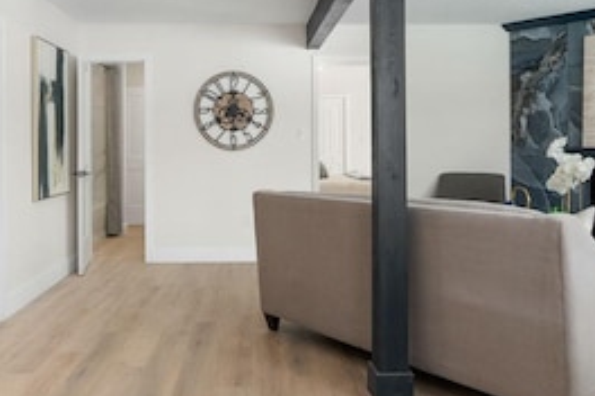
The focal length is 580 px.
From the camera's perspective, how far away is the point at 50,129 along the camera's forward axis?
175 inches

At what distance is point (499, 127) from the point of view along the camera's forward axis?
19.6 ft

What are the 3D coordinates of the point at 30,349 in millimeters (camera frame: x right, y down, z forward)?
(-1484, 823, 3205)

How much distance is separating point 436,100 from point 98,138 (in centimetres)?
382

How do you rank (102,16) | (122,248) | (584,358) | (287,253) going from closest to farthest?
(584,358), (287,253), (102,16), (122,248)

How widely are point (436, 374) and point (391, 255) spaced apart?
59 centimetres

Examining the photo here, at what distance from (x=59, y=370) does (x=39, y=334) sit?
2.10 feet

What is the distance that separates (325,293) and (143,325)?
126cm

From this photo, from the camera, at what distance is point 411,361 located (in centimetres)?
281

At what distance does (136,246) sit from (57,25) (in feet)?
8.68

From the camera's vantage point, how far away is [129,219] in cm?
782

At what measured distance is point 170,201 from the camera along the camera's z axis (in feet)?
18.5

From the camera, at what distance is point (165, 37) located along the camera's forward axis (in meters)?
5.50

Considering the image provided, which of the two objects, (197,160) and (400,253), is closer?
(400,253)

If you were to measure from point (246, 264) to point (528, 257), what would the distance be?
3590 mm

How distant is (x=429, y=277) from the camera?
2.69 metres

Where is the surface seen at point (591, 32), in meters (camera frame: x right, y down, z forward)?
(2.60, -1.50, 5.15)

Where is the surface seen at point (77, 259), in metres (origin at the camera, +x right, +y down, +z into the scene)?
(-1.93, 0.52, 5.00)

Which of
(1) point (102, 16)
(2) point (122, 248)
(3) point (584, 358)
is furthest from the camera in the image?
(2) point (122, 248)

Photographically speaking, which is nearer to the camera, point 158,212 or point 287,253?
point 287,253

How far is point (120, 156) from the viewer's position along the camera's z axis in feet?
23.8

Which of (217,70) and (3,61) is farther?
(217,70)

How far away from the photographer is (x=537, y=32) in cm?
556
